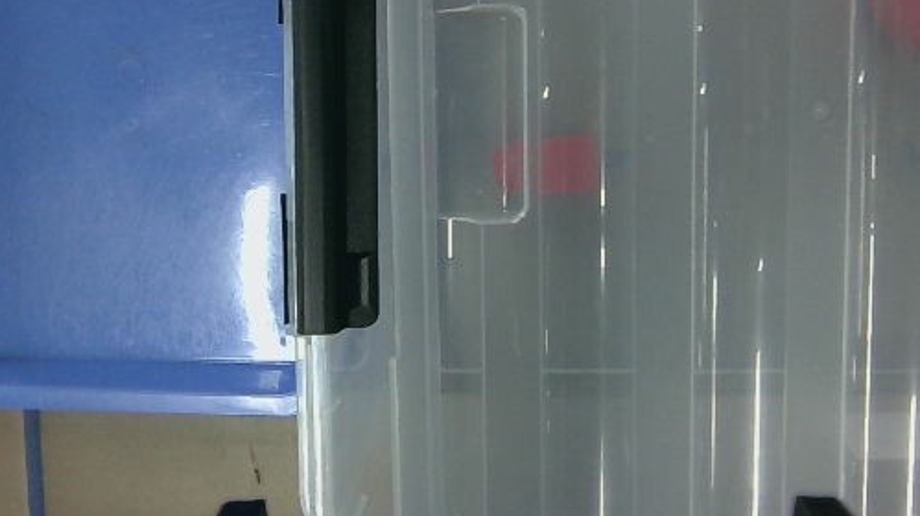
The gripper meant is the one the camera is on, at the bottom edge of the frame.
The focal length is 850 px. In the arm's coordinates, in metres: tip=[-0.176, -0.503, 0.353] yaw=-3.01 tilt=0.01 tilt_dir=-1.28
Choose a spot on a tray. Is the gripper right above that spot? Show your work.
Tray: at (80, 107)
Where the gripper would land: (492, 243)
Offset right in the picture ≈ -0.242 m
Offset up in the picture ≈ 0.083 m
Picture right, in the arm's axes = (cos(yaw), sin(yaw)) = (cos(-3.01), sin(-3.01)) = (-0.991, -0.131)
Picture up, in the arm's axes = (-sin(yaw), cos(yaw)) = (0.131, -0.991)
Move = offset right × picture right + offset up × picture up = -0.242 × (-0.991, -0.131) + 0.083 × (0.131, -0.991) = (0.251, -0.051) m
New position = tip + move = (-0.176, -0.503) + (0.251, -0.051) = (0.075, -0.554) m
Length of the move = √(0.251² + (-0.051)²) = 0.256 m
Lined up (within 0.02 m)? 0.256 ≥ 0.02, so no
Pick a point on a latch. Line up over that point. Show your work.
Latch: at (330, 107)
Where the gripper would land: (492, 243)
Offset right in the picture ≈ -0.065 m
Offset up in the picture ≈ 0.078 m
Picture right, in the arm's axes = (cos(yaw), sin(yaw)) = (cos(-3.01), sin(-3.01)) = (-0.991, -0.131)
Picture up, in the arm's axes = (-sin(yaw), cos(yaw)) = (0.131, -0.991)
Move = offset right × picture right + offset up × picture up = -0.065 × (-0.991, -0.131) + 0.078 × (0.131, -0.991) = (0.075, -0.069) m
New position = tip + move = (-0.176, -0.503) + (0.075, -0.069) = (-0.101, -0.572) m
Length of the move = √(0.075² + (-0.069)²) = 0.102 m
Lined up to begin with (within 0.02 m)? 0.102 ≥ 0.02, so no
